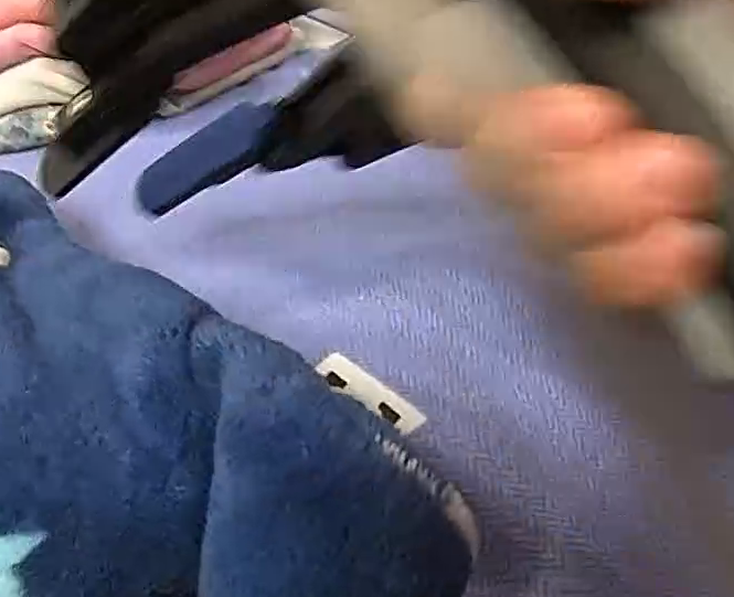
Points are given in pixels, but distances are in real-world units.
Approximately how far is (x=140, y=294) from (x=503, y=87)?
95 mm

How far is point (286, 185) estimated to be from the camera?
0.29 metres

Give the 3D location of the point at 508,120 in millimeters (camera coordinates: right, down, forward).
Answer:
(26, -33, 121)

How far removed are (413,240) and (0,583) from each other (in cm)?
18.7

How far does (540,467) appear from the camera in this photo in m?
0.16

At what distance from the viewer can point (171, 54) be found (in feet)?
0.47

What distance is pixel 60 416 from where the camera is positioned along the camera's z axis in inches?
4.98

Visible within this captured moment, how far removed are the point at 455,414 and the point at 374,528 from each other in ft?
0.24

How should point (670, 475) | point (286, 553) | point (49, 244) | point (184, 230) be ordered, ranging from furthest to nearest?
point (184, 230) > point (49, 244) > point (670, 475) > point (286, 553)

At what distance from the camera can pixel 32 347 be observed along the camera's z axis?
0.470ft

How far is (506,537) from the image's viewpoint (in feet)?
0.47

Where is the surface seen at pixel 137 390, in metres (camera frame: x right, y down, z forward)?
(-0.047, 0.018, 0.133)

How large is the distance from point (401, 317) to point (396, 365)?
0.075ft

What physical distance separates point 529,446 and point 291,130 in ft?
0.38

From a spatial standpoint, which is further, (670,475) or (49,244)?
(49,244)

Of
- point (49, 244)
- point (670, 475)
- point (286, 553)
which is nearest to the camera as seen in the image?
point (286, 553)

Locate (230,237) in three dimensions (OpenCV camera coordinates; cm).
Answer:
(-5.1, -2.4, 25.5)

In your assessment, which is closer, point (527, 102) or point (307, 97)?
point (527, 102)

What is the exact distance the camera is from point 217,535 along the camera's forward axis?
0.354ft

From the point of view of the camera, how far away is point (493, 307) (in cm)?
21.5

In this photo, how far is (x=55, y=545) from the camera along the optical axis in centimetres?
10.8

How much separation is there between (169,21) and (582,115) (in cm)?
9.0
